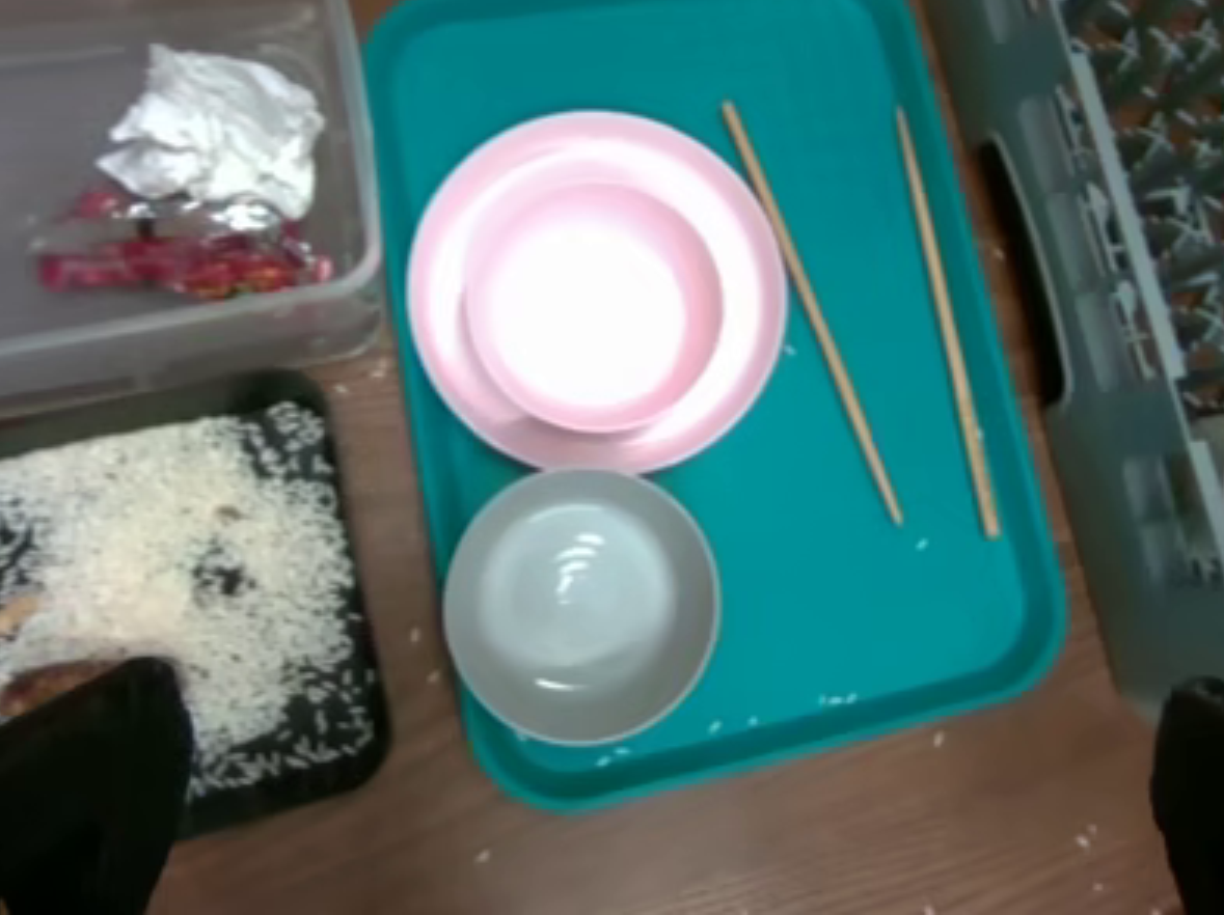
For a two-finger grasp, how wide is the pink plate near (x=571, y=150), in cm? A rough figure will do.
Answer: 19 centimetres
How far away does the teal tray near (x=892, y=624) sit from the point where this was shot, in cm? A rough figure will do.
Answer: 51 centimetres
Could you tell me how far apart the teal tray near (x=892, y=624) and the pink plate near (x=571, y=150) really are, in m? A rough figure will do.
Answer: 0.29 metres
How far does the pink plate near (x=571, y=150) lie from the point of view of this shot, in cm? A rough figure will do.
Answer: 51 centimetres
